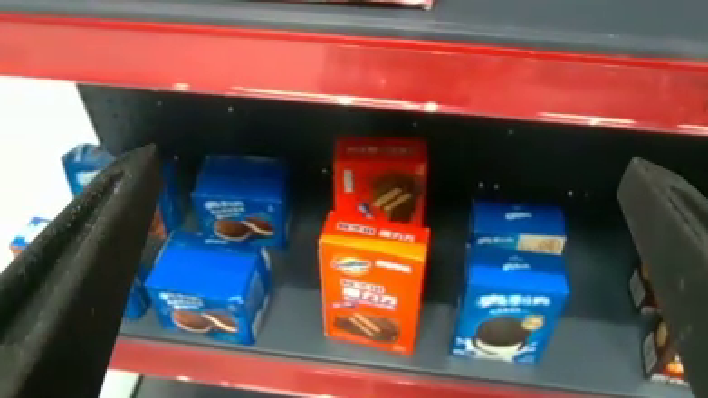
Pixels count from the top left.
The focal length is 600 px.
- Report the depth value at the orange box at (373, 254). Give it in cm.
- 56.5 cm
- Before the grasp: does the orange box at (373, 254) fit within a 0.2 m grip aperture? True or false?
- true
